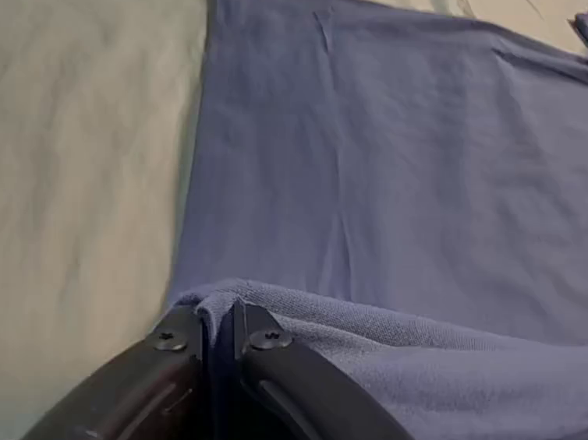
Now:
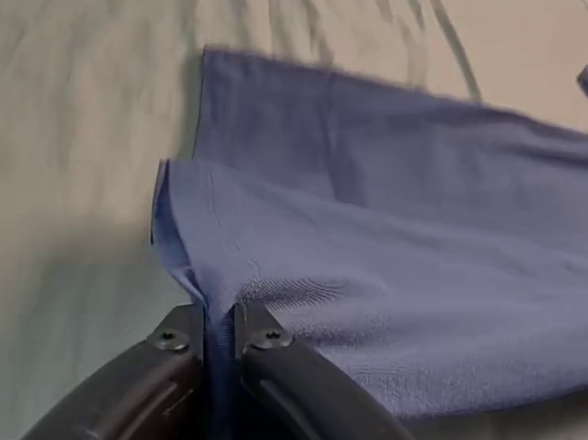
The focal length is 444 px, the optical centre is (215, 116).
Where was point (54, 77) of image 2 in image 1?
[39, 116]
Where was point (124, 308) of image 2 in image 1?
hidden
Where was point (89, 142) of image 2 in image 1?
[71, 194]
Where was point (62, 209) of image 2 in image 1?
[37, 274]
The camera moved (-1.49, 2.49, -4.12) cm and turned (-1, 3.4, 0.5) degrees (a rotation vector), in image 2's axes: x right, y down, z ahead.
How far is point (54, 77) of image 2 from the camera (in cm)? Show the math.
In image 1: (39, 116)
Lens distortion: too large to triangulate
Estimated depth ≈ 31.2 cm
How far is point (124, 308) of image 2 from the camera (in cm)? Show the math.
In image 1: hidden, so can't triangulate
Estimated depth ≈ 21.7 cm
